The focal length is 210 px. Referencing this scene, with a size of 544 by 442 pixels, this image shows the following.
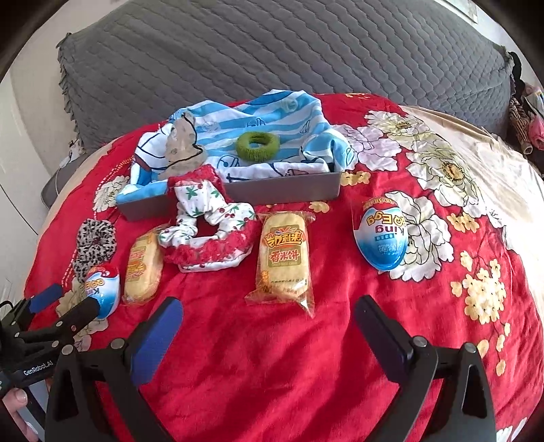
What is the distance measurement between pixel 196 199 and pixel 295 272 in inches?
4.52

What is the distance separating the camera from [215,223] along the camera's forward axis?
0.20m

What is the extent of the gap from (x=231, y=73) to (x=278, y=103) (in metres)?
0.31

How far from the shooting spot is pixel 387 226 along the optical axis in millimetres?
147

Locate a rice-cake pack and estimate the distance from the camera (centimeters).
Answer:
[284, 252], 16.5 centimeters

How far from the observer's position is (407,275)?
155 millimetres

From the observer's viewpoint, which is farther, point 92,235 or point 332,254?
point 92,235

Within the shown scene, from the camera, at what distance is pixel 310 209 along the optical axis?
223 millimetres

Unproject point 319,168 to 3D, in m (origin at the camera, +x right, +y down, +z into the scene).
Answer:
(0.047, -0.067, 0.190)

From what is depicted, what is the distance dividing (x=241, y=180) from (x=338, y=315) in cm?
15.9

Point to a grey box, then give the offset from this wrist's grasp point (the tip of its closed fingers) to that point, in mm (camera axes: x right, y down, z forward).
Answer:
(286, 190), offset (15, -86, 89)

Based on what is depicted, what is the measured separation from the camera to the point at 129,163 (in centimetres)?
35.1

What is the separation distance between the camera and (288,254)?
16.3 cm

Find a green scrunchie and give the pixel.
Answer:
[257, 145]

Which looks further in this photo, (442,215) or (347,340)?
(442,215)

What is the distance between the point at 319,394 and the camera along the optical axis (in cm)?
11.6

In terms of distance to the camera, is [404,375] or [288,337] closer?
[404,375]

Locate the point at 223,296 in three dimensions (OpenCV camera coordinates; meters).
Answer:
(-0.040, 0.051, 0.171)

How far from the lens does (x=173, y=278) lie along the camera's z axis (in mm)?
189

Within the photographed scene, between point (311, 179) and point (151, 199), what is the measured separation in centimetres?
19.2
